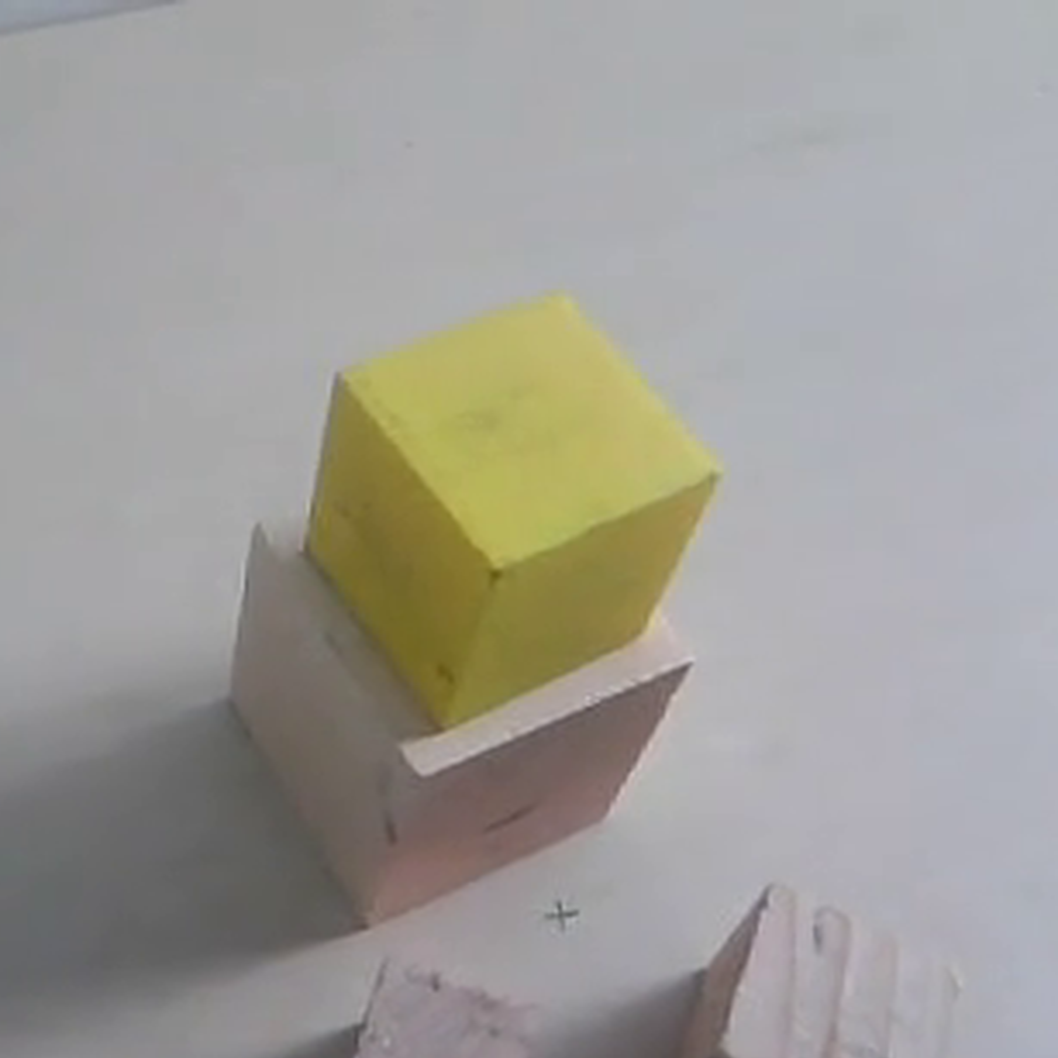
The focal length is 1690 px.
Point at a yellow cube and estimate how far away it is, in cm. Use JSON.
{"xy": [508, 497], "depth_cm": 34.3}
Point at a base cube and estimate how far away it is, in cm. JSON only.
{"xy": [415, 808], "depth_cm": 39.1}
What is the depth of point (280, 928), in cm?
44.1
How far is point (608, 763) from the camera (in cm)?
43.5
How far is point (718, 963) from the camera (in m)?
0.437
